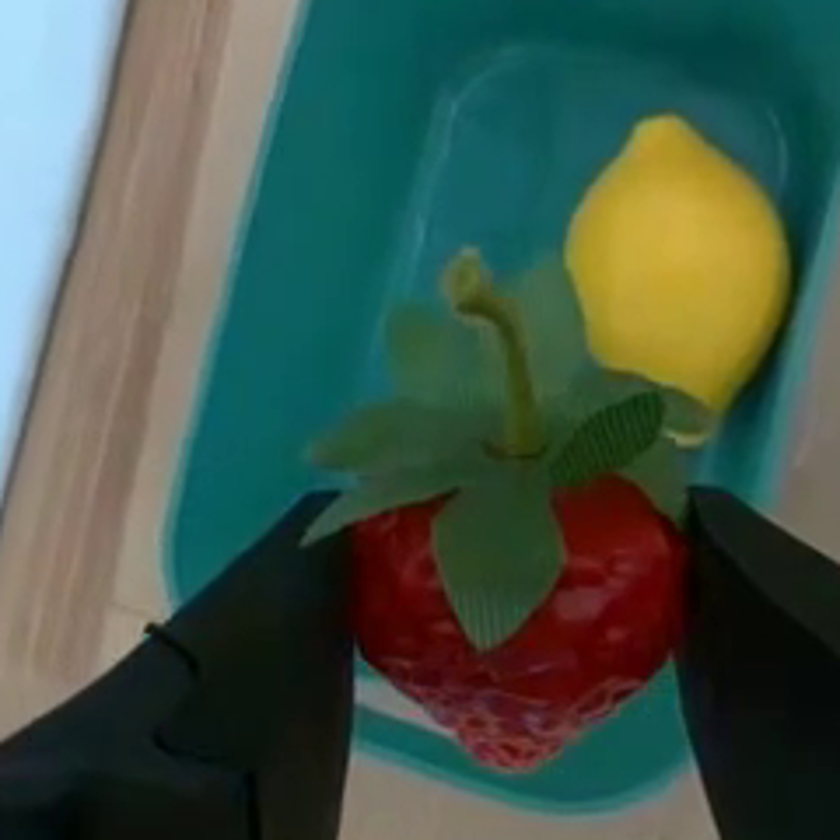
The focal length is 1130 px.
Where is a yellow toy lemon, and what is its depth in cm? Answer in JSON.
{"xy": [680, 250], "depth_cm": 20.5}
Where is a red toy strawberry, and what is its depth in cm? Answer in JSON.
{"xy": [509, 509], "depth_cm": 9.3}
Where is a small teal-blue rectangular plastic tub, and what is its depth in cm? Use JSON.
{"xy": [484, 57], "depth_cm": 25.5}
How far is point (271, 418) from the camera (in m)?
0.234
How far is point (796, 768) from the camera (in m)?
0.075
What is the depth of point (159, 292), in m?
0.282
